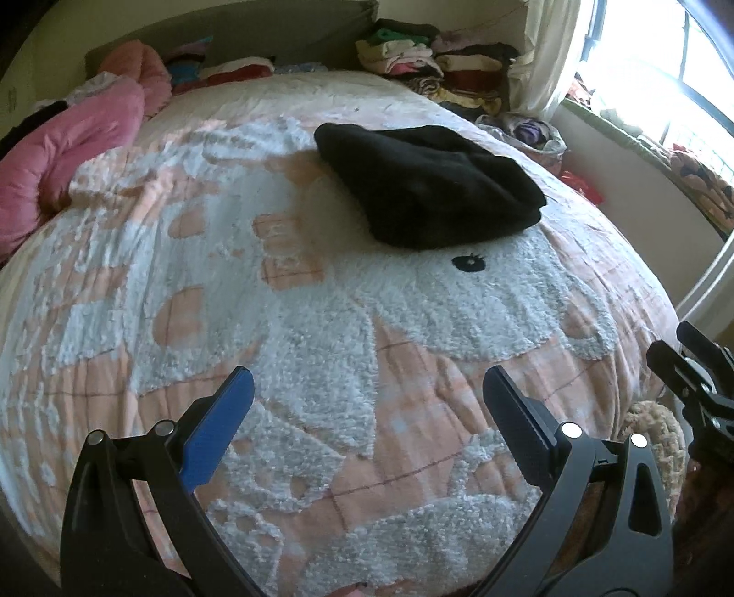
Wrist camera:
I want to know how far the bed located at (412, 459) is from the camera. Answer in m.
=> I'd estimate 0.134m.
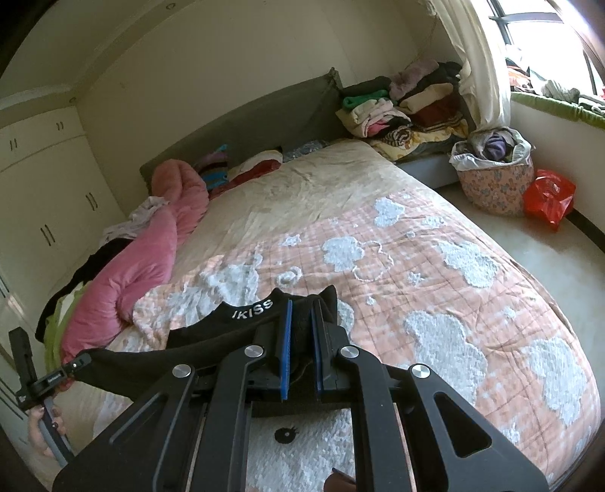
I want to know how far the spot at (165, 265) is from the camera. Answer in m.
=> I'd estimate 0.774m.
